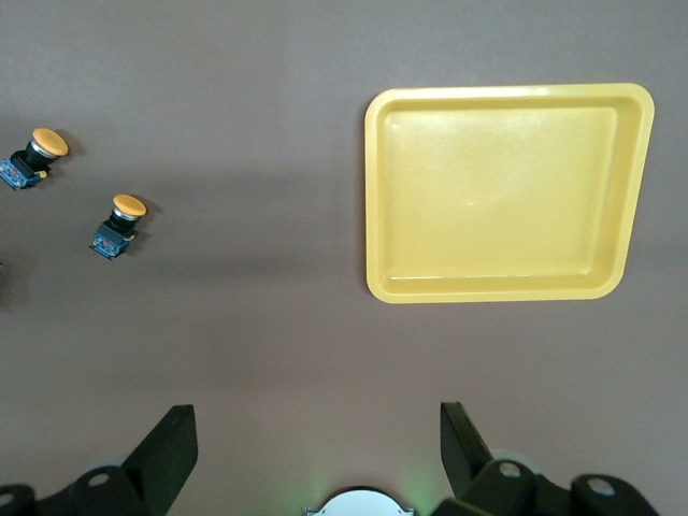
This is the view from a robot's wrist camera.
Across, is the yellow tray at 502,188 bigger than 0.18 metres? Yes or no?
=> Yes
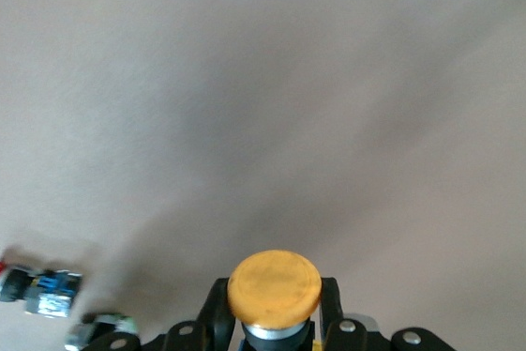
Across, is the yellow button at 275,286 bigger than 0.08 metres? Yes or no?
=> No
